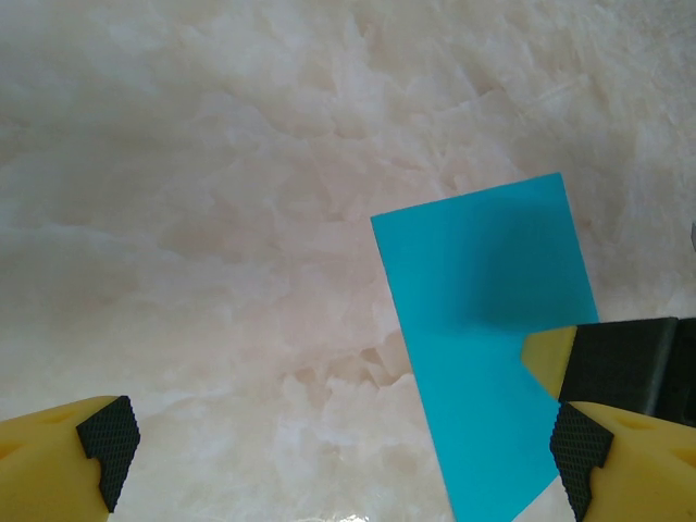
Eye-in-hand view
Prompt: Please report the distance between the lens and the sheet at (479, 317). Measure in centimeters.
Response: About 25.6 centimeters.

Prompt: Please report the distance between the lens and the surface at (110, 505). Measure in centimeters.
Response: About 8.6 centimeters.

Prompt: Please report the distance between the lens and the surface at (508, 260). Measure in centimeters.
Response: About 27.8 centimeters.

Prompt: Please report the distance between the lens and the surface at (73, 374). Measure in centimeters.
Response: About 14.5 centimeters.

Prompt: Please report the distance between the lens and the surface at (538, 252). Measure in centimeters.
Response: About 29.8 centimeters.

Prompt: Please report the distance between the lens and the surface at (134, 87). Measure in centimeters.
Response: About 16.8 centimeters.

